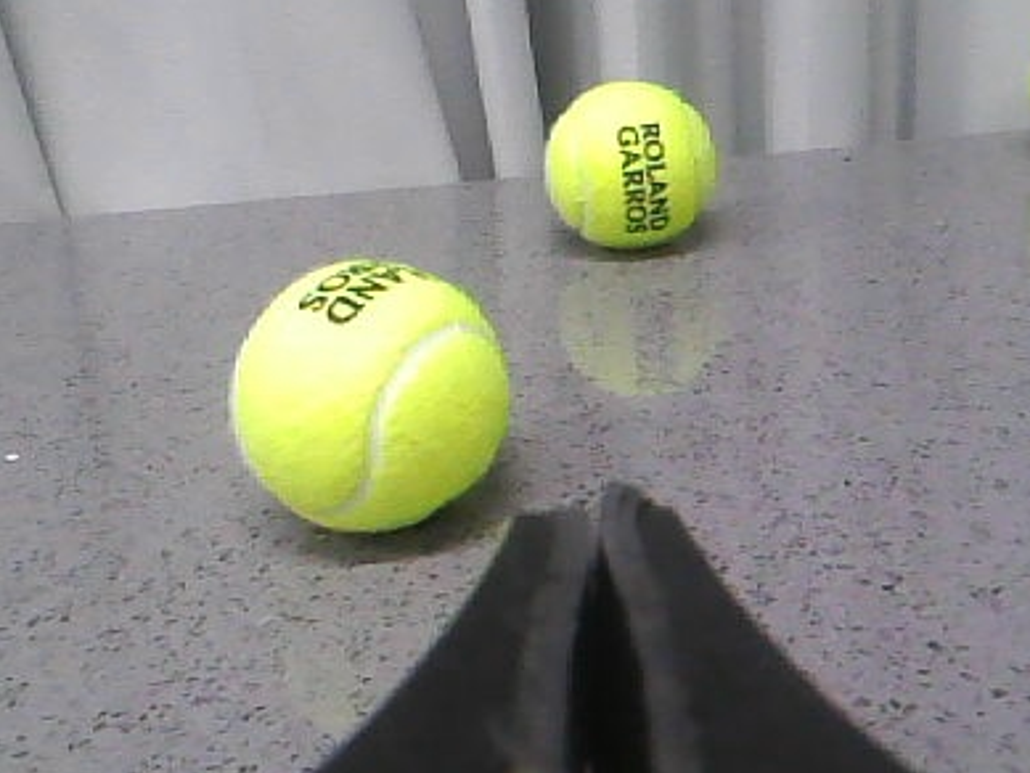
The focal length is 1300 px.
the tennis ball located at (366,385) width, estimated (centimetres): 6.7
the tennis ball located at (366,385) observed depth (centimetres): 30.1
